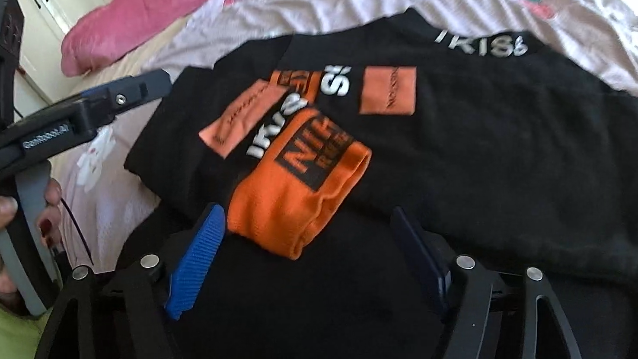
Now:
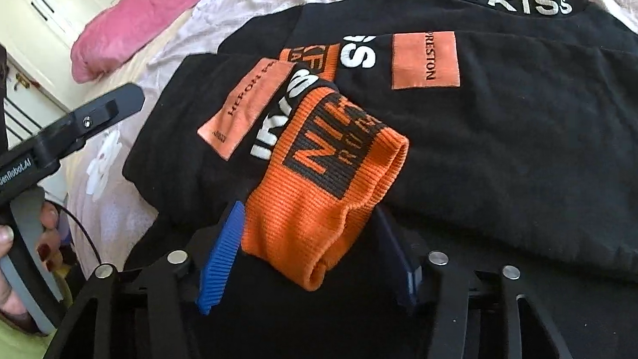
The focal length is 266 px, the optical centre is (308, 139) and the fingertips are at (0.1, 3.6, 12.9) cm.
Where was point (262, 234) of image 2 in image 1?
[250, 216]
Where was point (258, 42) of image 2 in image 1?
[251, 62]
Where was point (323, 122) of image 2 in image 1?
[308, 134]
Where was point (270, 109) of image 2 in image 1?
[265, 121]
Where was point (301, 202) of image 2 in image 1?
[286, 191]
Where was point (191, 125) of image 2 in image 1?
[192, 129]
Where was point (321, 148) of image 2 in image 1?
[306, 153]
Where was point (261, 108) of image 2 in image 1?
[256, 120]
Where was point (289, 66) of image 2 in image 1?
[282, 90]
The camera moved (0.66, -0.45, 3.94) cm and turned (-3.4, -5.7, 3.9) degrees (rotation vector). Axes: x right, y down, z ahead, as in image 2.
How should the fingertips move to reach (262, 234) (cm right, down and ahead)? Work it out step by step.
In image 1: (250, 216)
Lens distortion: small
Without the rotation = (250, 216) rotated by (3.4, 5.7, -3.9) degrees = (283, 201)
Parallax in y = 201 - 234 = -33 px
Pixels from centre = 201 - 139 = 62 px
Depth = (focal length × move down - pixels from centre × move ahead) / parallax = (266 × (-0.45) - 62 × 3.94) / (-33) = (-119.7 - 244.28) / (-33) = -363.98 / (-33) = 11.0 cm
Right of the camera ≈ -2.0 cm
Down from the camera ≈ 4.1 cm
Offset = (right, down, depth) - fingertips = (-2.0, 4.1, 11.0) - (0.1, 3.6, 12.9) = (-2.1, 0.5, -1.9) cm
Between the fingers? maybe
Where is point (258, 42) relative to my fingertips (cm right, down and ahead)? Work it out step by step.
In image 1: (251, 62)
Lens distortion: small
Without the rotation = (251, 62) rotated by (3.4, 5.7, -3.9) degrees = (272, 49)
Parallax in x = 272 - 258 = 14 px
Pixels from centre = 272 - 308 = -36 px
Depth = (focal length × move right - pixels from centre × move ahead) / parallax = (266 × 0.66 - (-36) × 3.94) / 14 = (175.56 - (-141.84)) / 14 = 317.4 / 14 = 22.7 cm
Right of the camera ≈ -4.5 cm
Down from the camera ≈ -8.8 cm
Offset = (right, down, depth) - fingertips = (-4.5, -8.8, 22.7) - (0.1, 3.6, 12.9) = (-4.6, -12.4, 9.8) cm
Between the fingers? no
